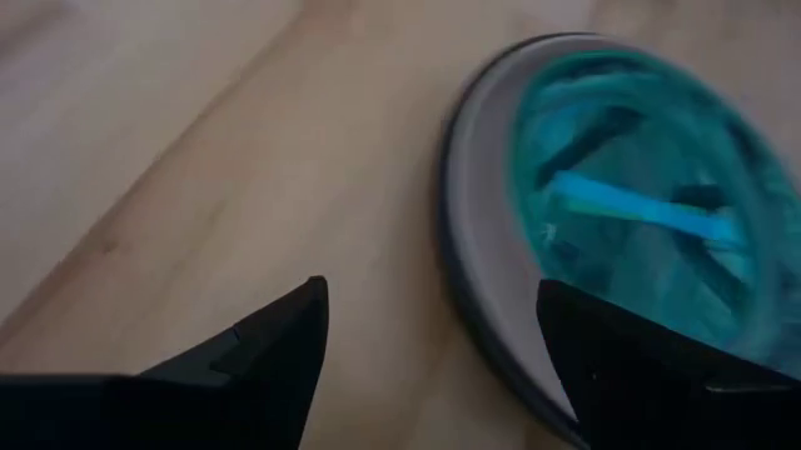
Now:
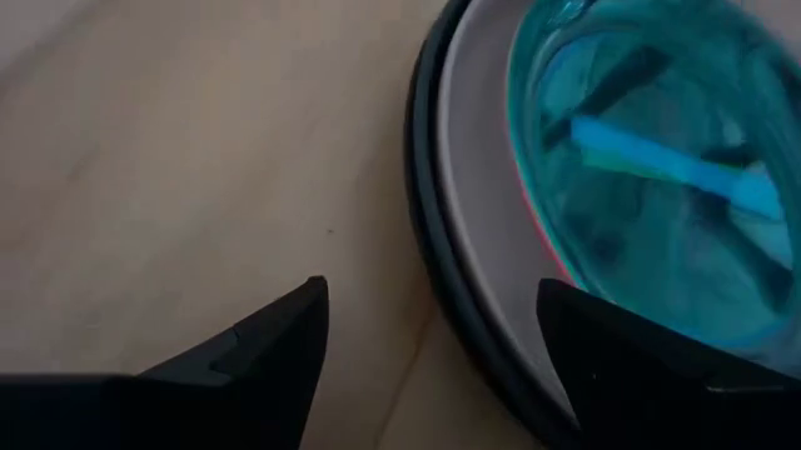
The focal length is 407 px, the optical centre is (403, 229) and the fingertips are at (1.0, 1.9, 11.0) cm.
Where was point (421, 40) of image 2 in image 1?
[439, 119]
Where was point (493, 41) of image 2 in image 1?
[498, 112]
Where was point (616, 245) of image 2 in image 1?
[602, 275]
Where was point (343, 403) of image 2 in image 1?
[375, 402]
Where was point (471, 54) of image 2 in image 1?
[482, 123]
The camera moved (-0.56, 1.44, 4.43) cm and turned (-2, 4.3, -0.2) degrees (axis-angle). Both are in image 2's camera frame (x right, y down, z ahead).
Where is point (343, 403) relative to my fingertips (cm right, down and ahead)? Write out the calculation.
In image 1: (375, 402)
Lens distortion: small, but there's too little parallax to triangulate reliably
Depth by eye ≈ 11.4 cm
Right of the camera = (x − centre x) × depth ÷ focal length = (343 − 403) × 11.4 ÷ 407 = -1.7 cm
Down from the camera = (y − centre y) × depth ÷ focal length = (403 − 229) × 11.4 ÷ 407 = 4.9 cm
Offset = (right, down, depth) − fingertips = (-1.7, 4.9, 11.4) − (1.0, 1.9, 11.0) = (-2.7, 3.0, 0.4) cm
Between the fingers? no
